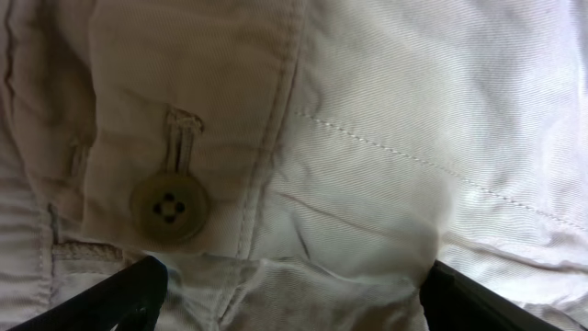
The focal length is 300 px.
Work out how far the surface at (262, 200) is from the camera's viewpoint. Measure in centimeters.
9.1 cm

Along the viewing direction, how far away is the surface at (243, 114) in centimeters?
8.5 cm

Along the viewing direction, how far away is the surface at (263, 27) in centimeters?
8.1 cm

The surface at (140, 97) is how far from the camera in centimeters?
8.4 cm

